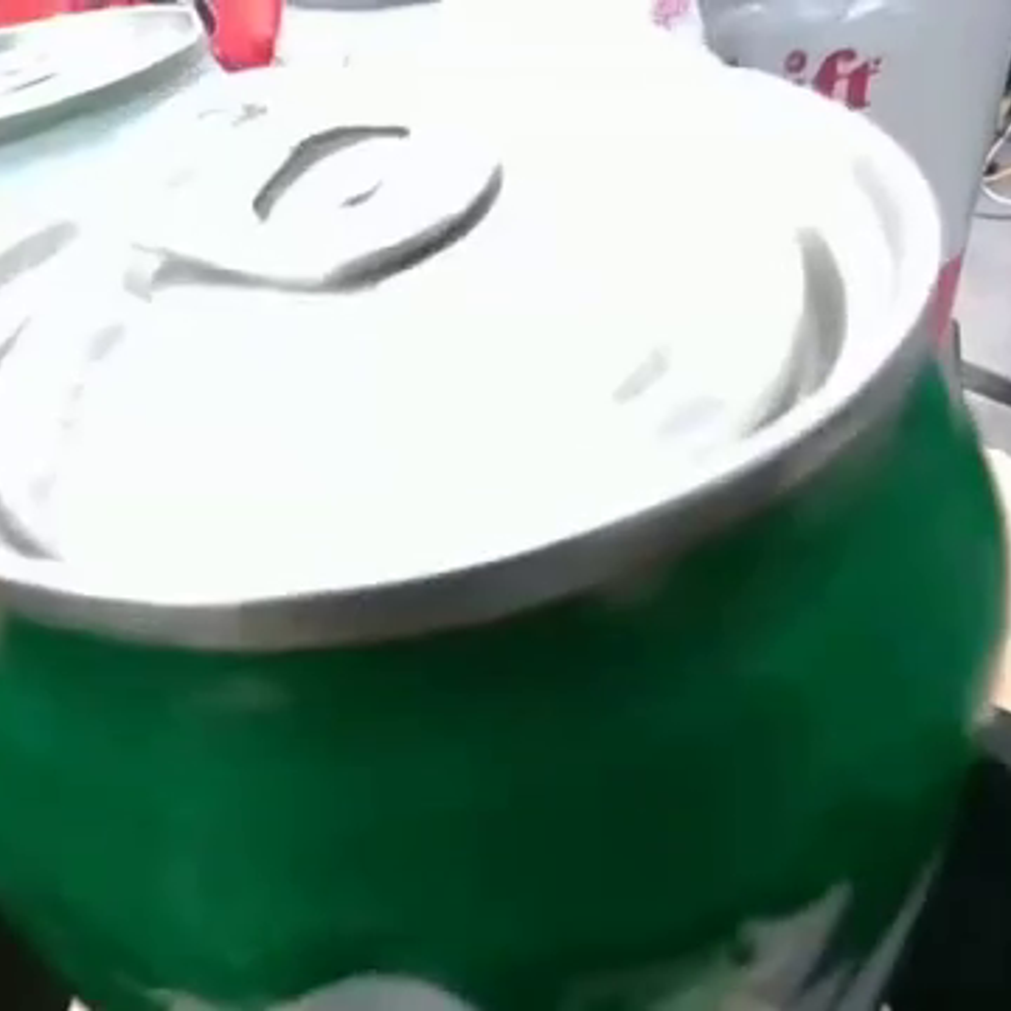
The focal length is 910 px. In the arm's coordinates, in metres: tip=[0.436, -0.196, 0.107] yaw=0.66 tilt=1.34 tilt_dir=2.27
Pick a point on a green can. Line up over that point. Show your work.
Green can: pixel (461, 706)
Going straight down, the gripper lands at: (473, 666)
Error right in the picture ≈ 0.001 m
Error up in the picture ≈ -0.045 m
Picture right, in the arm's axes = (cos(yaw), sin(yaw)) = (cos(0.66), sin(0.66)) = (0.790, 0.613)
Picture up, in the arm's axes = (-sin(yaw), cos(yaw)) = (-0.613, 0.790)
Move = error right × picture right + error up × picture up = 0.001 × (0.790, 0.613) + (-0.045) × (-0.613, 0.790) = (0.028, -0.035) m
Goal = tip + move = (0.436, -0.196) + (0.028, -0.035) = (0.464, -0.231) m
Length of the move = √(0.028² + (-0.035)²) = 0.045 m
Lined up before moving (within 0.02 m)? 0.045 ≥ 0.02, so no
